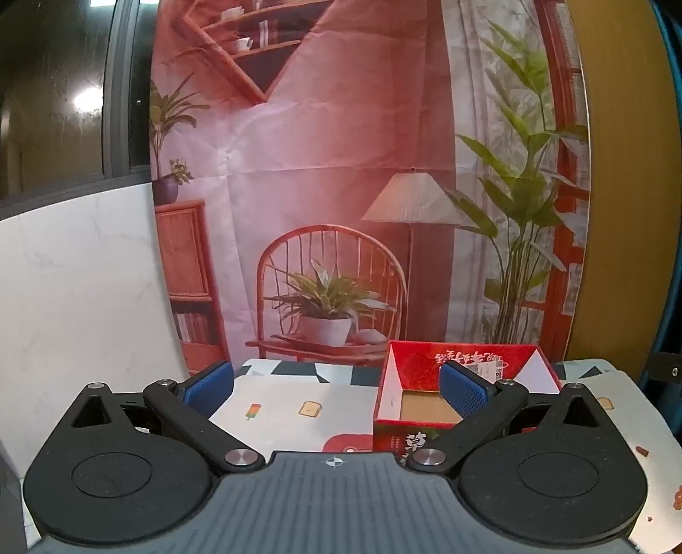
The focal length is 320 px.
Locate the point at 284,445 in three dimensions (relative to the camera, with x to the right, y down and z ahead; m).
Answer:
(-0.090, 0.287, 0.506)

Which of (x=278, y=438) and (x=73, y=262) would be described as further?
(x=73, y=262)

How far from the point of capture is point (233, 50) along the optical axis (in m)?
0.633

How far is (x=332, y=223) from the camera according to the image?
0.769m

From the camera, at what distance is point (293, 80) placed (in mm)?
650

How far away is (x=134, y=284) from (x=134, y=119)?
0.653 meters

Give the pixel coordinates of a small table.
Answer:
[277,396]

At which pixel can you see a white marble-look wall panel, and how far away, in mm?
(76, 290), 826 mm

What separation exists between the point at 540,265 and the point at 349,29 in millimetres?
760

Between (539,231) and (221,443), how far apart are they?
2.711 feet

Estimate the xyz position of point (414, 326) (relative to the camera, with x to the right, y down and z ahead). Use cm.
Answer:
(21.2, 11.5, 82.4)

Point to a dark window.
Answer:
(51, 93)

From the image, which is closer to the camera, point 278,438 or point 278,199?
point 278,438

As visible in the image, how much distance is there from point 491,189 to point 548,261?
24.6 cm

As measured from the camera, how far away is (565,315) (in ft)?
2.349

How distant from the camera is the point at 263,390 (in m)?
0.665

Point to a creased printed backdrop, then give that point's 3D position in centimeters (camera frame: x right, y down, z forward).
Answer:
(341, 170), at (1.5, -26.8, 71.8)

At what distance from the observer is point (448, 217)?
71.1 cm

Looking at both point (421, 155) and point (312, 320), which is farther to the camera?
point (312, 320)

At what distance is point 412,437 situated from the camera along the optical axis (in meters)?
0.390

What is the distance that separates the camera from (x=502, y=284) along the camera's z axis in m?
0.737
